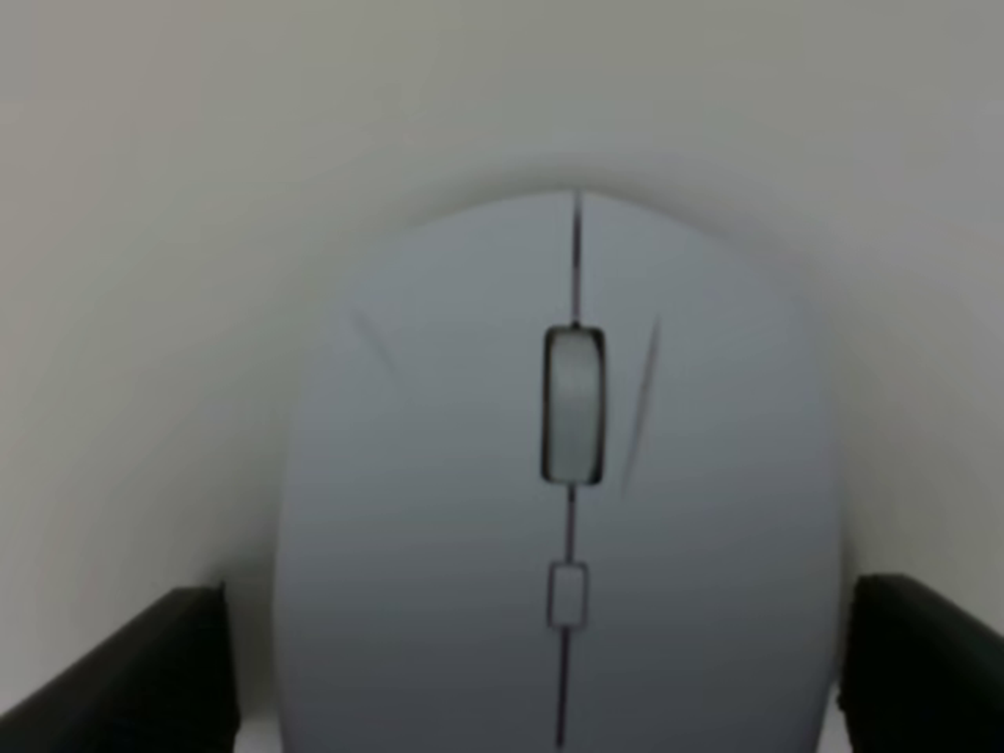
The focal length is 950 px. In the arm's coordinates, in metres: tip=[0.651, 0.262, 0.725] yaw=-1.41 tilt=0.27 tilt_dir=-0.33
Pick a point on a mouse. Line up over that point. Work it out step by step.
Mouse: at (565, 472)
Going straight down, the gripper lands at: (537, 614)
Error right in the picture ≈ -0.001 m
Error up in the picture ≈ 0.024 m
Picture right, in the arm's axes = (cos(yaw), sin(yaw)) = (cos(-1.41), sin(-1.41)) = (0.160, -0.987)
Picture up, in the arm's axes = (-sin(yaw), cos(yaw)) = (0.987, 0.160)
Move = error right × picture right + error up × picture up = -0.001 × (0.160, -0.987) + 0.024 × (0.987, 0.160) = (0.024, 0.005) m
Target = tip + move = (0.651, 0.262) + (0.024, 0.005) = (0.675, 0.267) m
Distance to move = √(0.024² + 0.005²) = 0.025 m
Lined up before the move (within 0.02 m)? 0.025 ≥ 0.02, so no
